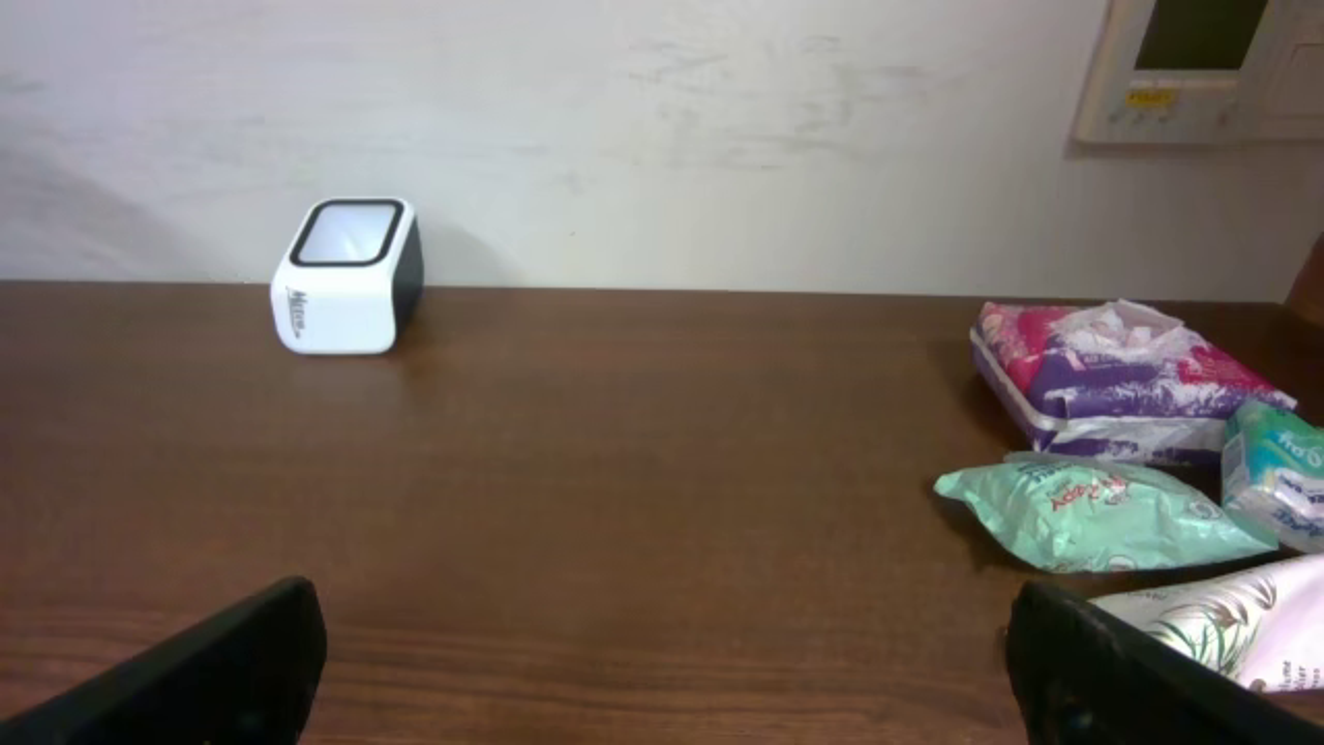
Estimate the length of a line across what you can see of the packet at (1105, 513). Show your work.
True size ≈ 5.2 cm
Opposite edges: (1098, 571), (1112, 464)
Size in pixels = √((1112 - 1098)² + (571 - 464)²) = 108 px
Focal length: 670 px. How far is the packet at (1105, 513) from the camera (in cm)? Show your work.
Depth = focal length × true size / size in pixels = 670 × 5.2 / 108 = 32.3 cm
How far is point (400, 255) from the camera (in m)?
0.529
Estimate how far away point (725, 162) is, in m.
0.581
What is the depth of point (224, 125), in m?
0.571
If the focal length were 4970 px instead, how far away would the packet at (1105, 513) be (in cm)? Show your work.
Depth = focal length × true size / size in pixels = 4970 × 5.2 / 108 = 239.3 cm
